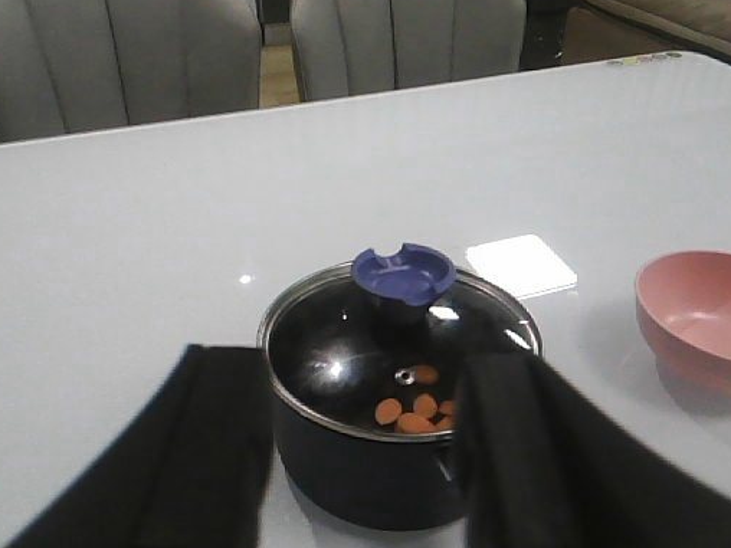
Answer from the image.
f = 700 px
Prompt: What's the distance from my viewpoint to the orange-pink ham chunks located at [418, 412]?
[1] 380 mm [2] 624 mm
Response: 1

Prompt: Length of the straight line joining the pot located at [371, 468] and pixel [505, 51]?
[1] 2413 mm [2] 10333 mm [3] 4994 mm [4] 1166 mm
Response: 4

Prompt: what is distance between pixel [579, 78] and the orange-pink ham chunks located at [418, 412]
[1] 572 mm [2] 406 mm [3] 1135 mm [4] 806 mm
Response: 4

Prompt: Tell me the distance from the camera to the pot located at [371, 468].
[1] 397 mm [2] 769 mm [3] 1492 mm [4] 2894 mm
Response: 1

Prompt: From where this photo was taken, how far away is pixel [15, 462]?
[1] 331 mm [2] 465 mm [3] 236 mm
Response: 2

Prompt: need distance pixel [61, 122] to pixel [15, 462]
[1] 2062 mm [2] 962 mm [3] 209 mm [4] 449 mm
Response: 2

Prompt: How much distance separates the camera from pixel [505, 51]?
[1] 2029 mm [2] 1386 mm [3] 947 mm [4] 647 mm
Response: 2

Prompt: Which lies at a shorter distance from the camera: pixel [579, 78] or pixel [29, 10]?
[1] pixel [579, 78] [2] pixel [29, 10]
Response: 1

